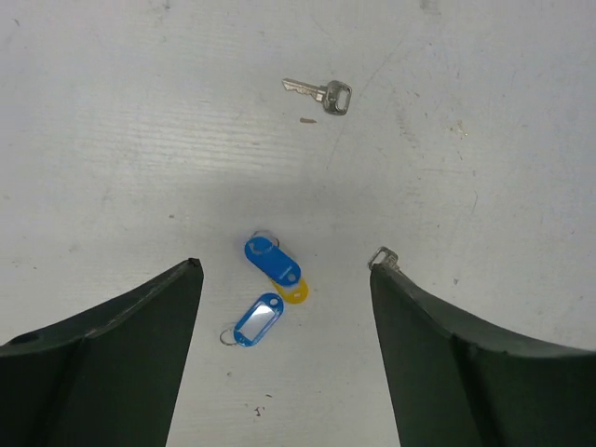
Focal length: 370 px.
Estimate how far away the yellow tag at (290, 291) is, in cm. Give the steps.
Physical span ≈ 2.5 cm
Edges: (278, 292), (309, 291)
Span in the image = √((309 − 278)² + (292 − 291)²) = 31 px
Distance from the camera = focal length × physical span / span in the image = 370 × 2.5 / 31 = 29.8 cm
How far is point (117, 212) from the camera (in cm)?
26.4
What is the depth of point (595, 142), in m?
0.317
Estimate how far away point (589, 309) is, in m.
0.339
